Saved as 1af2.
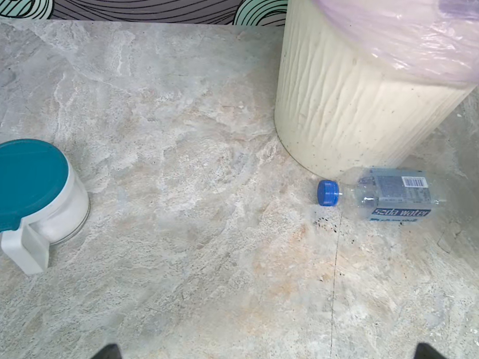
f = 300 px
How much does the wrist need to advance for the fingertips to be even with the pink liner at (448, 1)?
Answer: Around 178 mm.
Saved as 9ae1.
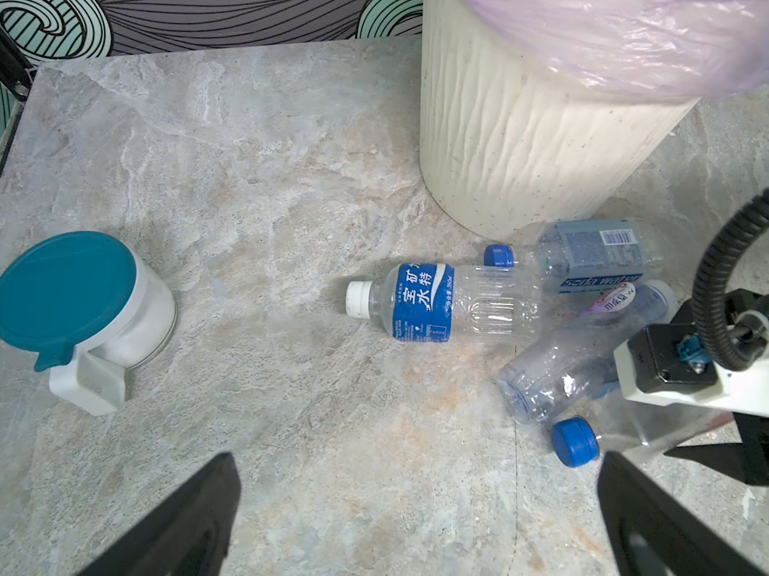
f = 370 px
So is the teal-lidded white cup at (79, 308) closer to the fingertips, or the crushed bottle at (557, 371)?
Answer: The crushed bottle.
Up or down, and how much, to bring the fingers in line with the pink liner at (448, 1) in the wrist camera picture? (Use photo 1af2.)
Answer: 101 mm up.
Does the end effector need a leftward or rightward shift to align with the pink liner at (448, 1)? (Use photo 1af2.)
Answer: Right.
